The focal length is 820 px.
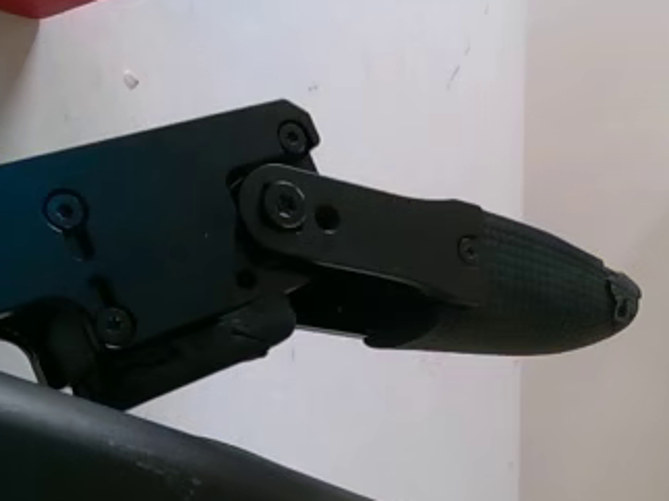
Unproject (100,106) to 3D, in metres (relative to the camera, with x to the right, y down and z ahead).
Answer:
(-0.074, -0.045, 0.264)

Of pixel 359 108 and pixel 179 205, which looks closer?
pixel 179 205

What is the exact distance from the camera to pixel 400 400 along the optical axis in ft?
1.581

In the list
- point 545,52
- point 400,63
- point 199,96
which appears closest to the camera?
point 199,96

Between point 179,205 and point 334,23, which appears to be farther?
point 334,23

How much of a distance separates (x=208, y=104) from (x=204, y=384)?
10.7 cm

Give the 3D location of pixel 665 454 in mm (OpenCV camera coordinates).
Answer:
(280, 172, 671)

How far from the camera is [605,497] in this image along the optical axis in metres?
0.672

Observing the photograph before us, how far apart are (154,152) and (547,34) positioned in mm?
851

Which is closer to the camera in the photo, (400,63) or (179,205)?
(179,205)

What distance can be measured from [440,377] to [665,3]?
1.743 feet

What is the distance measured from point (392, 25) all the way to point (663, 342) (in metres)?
0.393

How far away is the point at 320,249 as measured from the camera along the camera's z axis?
0.313ft

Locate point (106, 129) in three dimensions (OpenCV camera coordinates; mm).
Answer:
(-73, -38, 265)

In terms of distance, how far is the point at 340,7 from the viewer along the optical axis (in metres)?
0.439

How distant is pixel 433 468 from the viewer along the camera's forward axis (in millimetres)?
518

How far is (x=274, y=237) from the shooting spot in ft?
0.307

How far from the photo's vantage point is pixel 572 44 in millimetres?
862

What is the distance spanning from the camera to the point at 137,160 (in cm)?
9.0

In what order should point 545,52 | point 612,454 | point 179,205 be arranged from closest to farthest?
point 179,205 → point 612,454 → point 545,52

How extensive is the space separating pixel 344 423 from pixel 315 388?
37 mm

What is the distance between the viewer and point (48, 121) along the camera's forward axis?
24.4 cm

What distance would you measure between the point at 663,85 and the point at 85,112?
696 millimetres
